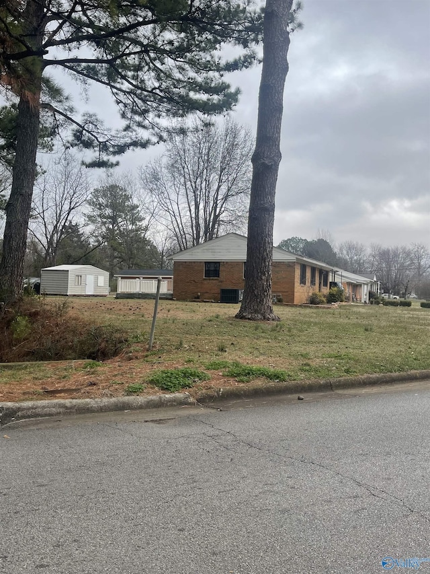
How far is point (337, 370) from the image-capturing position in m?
7.40

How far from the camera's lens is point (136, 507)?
9.78 ft

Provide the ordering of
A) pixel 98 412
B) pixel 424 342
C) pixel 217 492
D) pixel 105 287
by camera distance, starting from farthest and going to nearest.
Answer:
pixel 105 287
pixel 424 342
pixel 98 412
pixel 217 492

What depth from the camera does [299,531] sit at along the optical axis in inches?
107

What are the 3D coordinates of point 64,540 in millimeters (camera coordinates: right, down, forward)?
(-881, 1476, 2592)

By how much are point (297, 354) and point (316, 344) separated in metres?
1.42

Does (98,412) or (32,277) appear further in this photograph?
(32,277)

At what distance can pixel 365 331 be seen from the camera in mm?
12492

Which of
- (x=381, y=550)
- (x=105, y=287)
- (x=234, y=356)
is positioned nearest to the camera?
(x=381, y=550)

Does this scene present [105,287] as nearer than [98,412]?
No

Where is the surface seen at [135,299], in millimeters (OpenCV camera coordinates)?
(-5150, 782, 28703)

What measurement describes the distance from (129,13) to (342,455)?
439 inches

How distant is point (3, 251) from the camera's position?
449 inches

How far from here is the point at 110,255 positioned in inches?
2089

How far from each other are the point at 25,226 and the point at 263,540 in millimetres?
10799

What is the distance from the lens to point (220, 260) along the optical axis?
29266 mm

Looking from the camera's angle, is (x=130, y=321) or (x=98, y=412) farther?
(x=130, y=321)

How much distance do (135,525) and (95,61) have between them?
1232 cm

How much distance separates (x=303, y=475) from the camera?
356cm

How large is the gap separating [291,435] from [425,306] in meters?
34.3

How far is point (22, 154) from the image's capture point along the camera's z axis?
11.4m

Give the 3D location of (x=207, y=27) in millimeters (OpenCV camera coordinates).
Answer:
(-191, -7014, 12000)

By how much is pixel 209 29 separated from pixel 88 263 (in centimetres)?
4013
